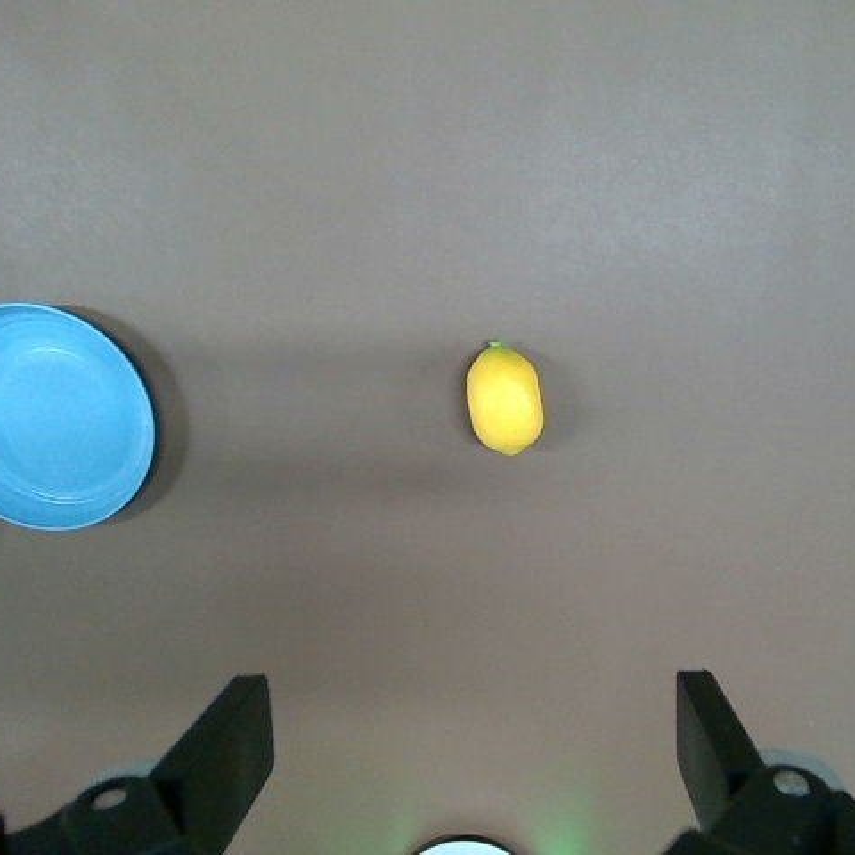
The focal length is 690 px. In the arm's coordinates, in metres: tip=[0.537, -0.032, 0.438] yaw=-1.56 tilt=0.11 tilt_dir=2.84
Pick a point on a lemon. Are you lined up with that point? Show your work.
Lemon: at (503, 387)
Spot straight below the gripper: (518, 396)
Gap right in the image ≈ -0.013 m
Gap up in the image ≈ 0.006 m
Image right, in the arm's axes = (cos(yaw), sin(yaw)) = (cos(-1.56), sin(-1.56)) = (0.011, -1.000)
Image up, in the arm's axes = (-sin(yaw), cos(yaw)) = (1.000, 0.011)
Move = gap right × image right + gap up × image up = -0.013 × (0.011, -1.000) + 0.006 × (1.000, 0.011) = (0.006, 0.013) m
New position = tip + move = (0.537, -0.032) + (0.006, 0.013) = (0.543, -0.019) m
Length of the move = √(0.006² + 0.013²) = 0.014 m
Lined up (within 0.02 m)? 0.014 < 0.02, so yes
